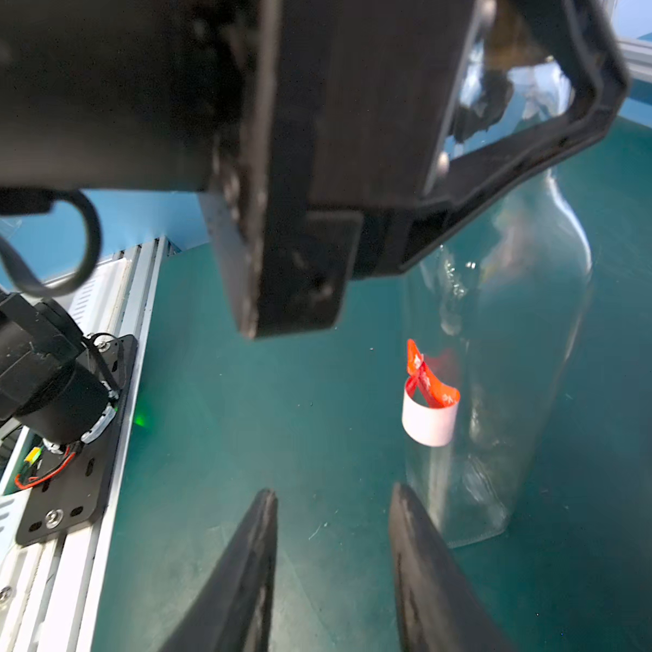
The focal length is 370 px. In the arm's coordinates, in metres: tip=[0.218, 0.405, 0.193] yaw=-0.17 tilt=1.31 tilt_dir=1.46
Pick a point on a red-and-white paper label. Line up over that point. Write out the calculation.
Red-and-white paper label: pixel (428, 406)
Going straight down, the gripper lands at: (328, 513)
Error right in the picture ≈ 0.033 m
Error up in the picture ≈ 0.042 m
Picture right, in the arm's axes = (cos(yaw), sin(yaw)) = (cos(-0.17), sin(-0.17)) = (0.986, -0.169)
Picture up, in the arm's axes = (-sin(yaw), cos(yaw)) = (0.169, 0.986)
Move = error right × picture right + error up × picture up = 0.033 × (0.986, -0.169) + 0.042 × (0.169, 0.986) = (0.040, 0.036) m
New position = tip + move = (0.218, 0.405) + (0.040, 0.036) = (0.258, 0.441) m
Length of the move = √(0.040² + 0.036²) = 0.054 m
Lined up to begin with (within 0.02 m)? 0.054 ≥ 0.02, so no
